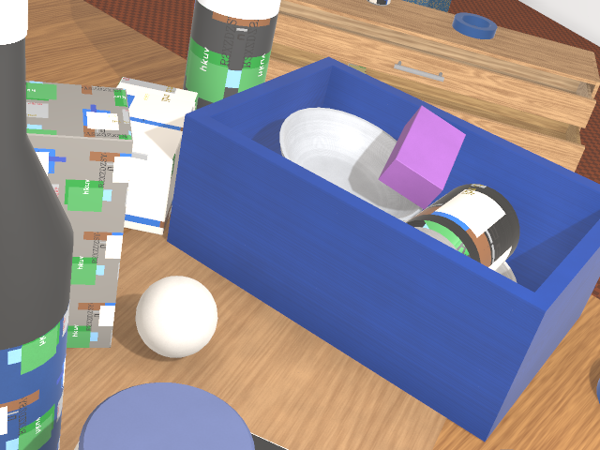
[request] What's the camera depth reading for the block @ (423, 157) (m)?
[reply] Around 0.673 m.
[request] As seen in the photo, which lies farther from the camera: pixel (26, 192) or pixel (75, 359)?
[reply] Pixel (75, 359) is more distant.
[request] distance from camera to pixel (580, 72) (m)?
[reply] Close to 2.130 m.
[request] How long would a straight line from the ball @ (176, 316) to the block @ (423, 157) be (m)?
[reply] roughly 0.230 m
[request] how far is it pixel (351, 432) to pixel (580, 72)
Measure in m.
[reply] roughly 1.749 m
